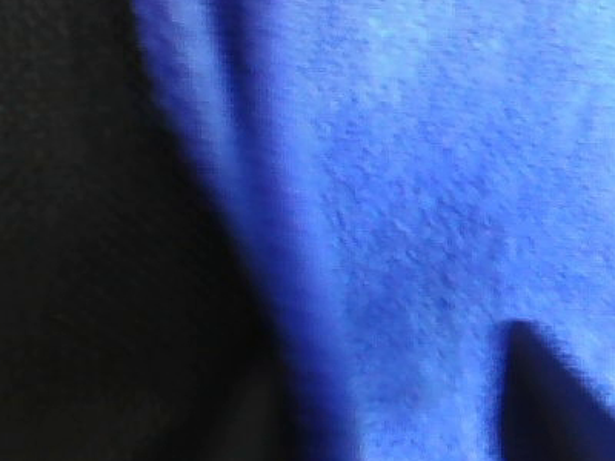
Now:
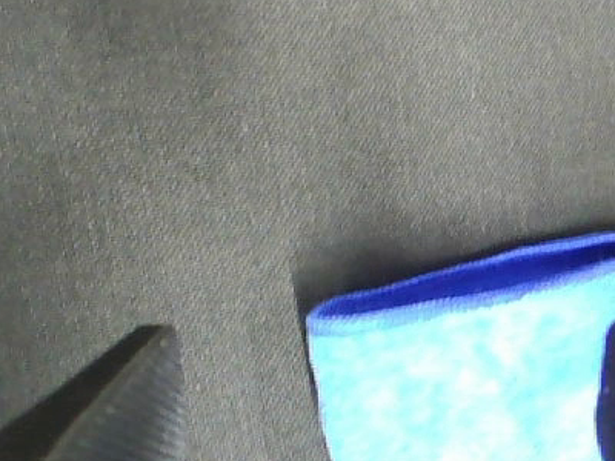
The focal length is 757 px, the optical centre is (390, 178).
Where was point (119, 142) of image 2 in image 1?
out of view
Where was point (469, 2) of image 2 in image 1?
out of view
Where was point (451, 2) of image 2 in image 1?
out of view
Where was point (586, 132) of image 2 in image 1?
out of view
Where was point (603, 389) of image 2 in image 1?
on the gripper
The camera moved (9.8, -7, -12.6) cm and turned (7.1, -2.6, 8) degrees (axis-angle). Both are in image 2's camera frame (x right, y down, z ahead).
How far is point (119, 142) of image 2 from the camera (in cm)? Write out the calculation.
Match in image 1: out of view, so can't triangulate
Depth ≈ 24.6 cm
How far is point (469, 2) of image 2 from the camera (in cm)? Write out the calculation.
Match in image 1: out of view, so can't triangulate
Depth ≈ 29.7 cm
